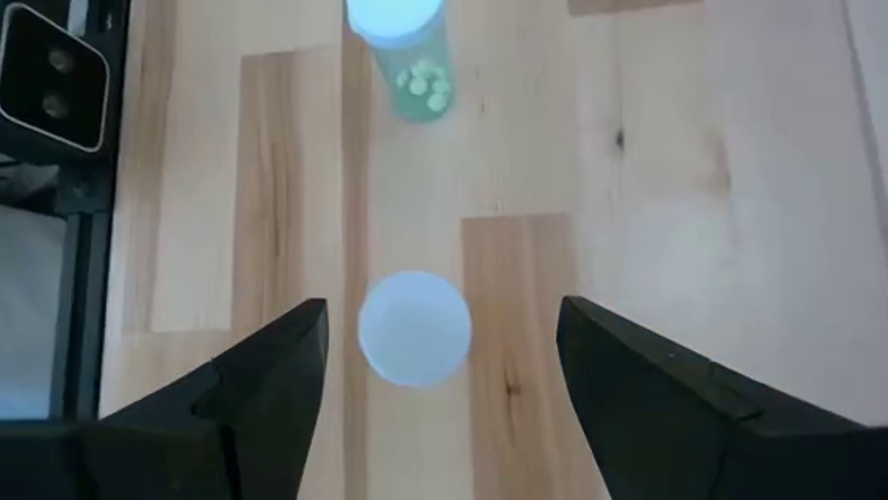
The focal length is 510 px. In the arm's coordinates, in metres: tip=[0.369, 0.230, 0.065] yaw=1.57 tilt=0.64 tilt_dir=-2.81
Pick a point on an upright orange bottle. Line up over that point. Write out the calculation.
Upright orange bottle: at (415, 326)
Where the gripper would land: (451, 320)
Error right in the picture ≈ -0.008 m
Error up in the picture ≈ -0.002 m
Picture right, in the arm's axes = (cos(yaw), sin(yaw)) = (cos(1.57), sin(1.57)) = (0.001, 1.000)
Picture up, in the arm's axes = (-sin(yaw), cos(yaw)) = (-1.000, 0.001)
Move = error right × picture right + error up × picture up = -0.008 × (0.001, 1.000) + (-0.002) × (-1.000, 0.001) = (0.002, -0.008) m
New position = tip + move = (0.369, 0.230) + (0.002, -0.008) = (0.371, 0.222) m
Length of the move = √(0.002² + (-0.008)²) = 0.008 m
Lined up before moving (within 0.02 m)? 0.008 < 0.02, so yes
